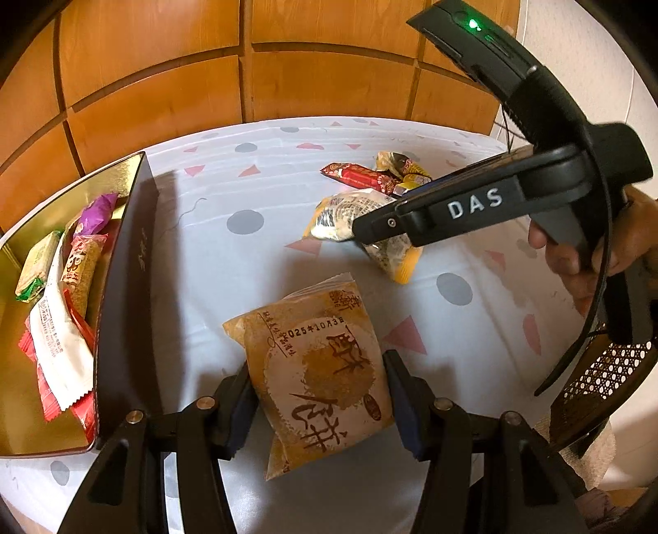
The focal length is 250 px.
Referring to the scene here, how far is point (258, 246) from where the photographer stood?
181 mm

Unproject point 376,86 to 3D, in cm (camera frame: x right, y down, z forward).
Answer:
(11.7, -44.3, 42.2)

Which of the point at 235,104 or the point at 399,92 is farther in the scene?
the point at 399,92

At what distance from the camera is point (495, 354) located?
139 mm

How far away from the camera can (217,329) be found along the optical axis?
0.137m

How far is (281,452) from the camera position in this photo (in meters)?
0.084

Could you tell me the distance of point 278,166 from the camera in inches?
10.44

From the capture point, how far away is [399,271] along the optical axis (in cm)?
16.4

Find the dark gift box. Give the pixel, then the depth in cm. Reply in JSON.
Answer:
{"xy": [128, 311], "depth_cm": 10.2}

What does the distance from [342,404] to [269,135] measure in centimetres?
37.7

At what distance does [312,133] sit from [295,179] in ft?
0.545

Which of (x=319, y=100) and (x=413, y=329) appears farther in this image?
(x=319, y=100)

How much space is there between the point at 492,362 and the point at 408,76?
0.613 metres

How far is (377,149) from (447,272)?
0.246m

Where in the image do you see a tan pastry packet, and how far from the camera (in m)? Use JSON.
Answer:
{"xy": [317, 370], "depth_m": 0.097}

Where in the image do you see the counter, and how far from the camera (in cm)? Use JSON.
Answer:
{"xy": [230, 262], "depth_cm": 16.9}

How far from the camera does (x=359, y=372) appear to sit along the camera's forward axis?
0.099 metres

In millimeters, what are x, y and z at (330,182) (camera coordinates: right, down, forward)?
(7, -110, 250)

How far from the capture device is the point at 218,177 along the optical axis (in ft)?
0.800

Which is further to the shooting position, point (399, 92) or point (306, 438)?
point (399, 92)

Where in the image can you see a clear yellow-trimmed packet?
(346,209)
